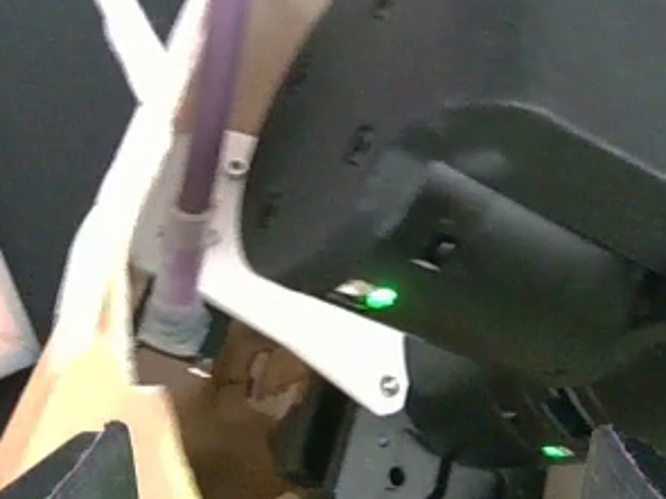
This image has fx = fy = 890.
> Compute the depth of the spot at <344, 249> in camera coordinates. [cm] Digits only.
12
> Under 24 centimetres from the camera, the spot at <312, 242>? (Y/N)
Y.
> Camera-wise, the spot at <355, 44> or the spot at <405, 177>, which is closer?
spot at <405, 177>
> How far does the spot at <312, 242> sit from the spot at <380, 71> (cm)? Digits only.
3
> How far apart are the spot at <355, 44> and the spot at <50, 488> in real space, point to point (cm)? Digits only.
8
